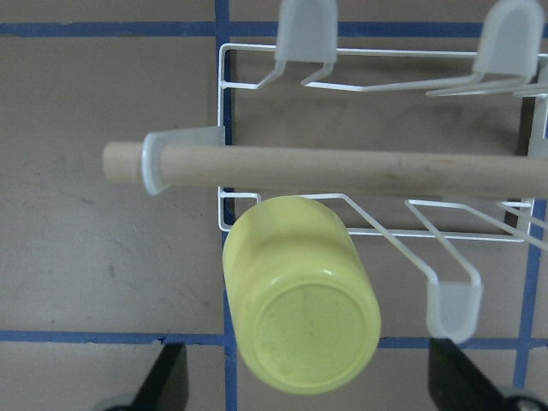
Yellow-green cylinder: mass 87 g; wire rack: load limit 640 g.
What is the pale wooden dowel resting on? It is resting across the white wire rack.
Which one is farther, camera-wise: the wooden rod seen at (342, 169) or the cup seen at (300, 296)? The cup
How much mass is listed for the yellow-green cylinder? The yellow-green cylinder's mass is listed as 87 g.
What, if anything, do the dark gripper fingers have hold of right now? Nothing, they look empty.
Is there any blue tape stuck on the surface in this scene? Yes, strips of blue tape run across the surface.
